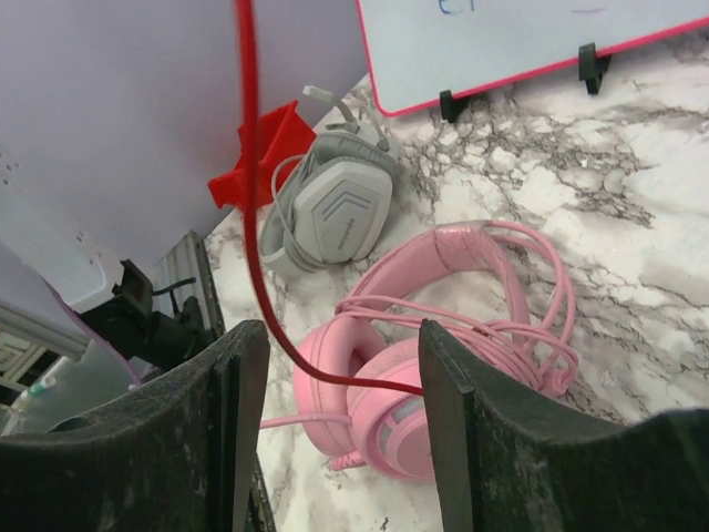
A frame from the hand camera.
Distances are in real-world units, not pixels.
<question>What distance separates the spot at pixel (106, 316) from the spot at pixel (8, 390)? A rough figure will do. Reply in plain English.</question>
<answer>Best guess: 220 cm.</answer>
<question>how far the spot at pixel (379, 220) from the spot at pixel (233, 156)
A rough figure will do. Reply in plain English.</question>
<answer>Around 43 cm.</answer>
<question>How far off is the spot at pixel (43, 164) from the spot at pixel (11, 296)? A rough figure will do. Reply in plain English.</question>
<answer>They're about 24 cm apart.</answer>
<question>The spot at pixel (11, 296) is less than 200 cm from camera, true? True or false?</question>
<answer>True.</answer>
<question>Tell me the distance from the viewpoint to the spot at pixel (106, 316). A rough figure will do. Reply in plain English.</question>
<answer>Its depth is about 53 cm.</answer>
